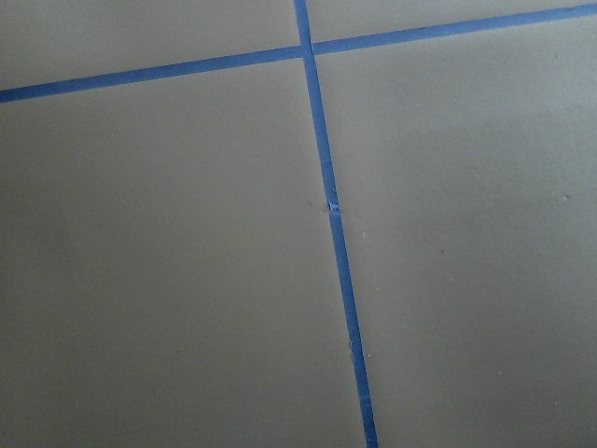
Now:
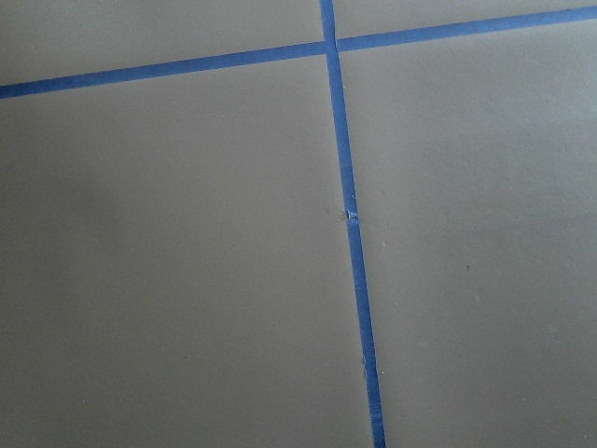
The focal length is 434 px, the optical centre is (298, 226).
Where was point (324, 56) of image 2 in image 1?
[301, 59]
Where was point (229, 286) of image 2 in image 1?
[219, 279]
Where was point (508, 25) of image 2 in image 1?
[467, 29]
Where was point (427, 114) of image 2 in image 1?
[398, 111]
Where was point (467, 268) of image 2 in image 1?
[442, 252]
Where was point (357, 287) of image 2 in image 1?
[341, 274]
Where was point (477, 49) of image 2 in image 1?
[440, 51]
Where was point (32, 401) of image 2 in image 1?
[23, 405]
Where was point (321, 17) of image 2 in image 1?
[297, 23]
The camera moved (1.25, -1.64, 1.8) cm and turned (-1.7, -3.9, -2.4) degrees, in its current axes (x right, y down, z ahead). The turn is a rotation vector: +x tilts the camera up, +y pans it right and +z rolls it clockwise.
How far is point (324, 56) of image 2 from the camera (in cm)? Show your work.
In image 1: (301, 59)
Lens distortion: small
Without the rotation = (301, 59) rotated by (1.7, 3.9, 2.4) degrees = (338, 44)
Parallax in x = 338 - 324 = 14 px
Pixels from centre = 338 - 298 = 40 px
Depth = (focal length * move right - pixels from centre * move ahead) / parallax = (434 * 1.25 - 40 * 1.8) / 14 = (542.5 - 72) / 14 = 470.5 / 14 = 33.6 cm
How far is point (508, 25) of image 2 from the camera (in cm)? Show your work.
In image 1: (467, 29)
Lens distortion: small
Without the rotation = (467, 29) rotated by (1.7, 3.9, 2.4) degrees = (514, 15)
Parallax in y = 15 - 25 = -10 px
Pixels from centre = 15 - 226 = -211 px
Depth = (focal length * move down - pixels from centre * move ahead) / parallax = (434 * (-1.64) - (-211) * 1.8) / (-10) = (-711.76 - (-379.8)) / (-10) = -331.96 / (-10) = 33.2 cm
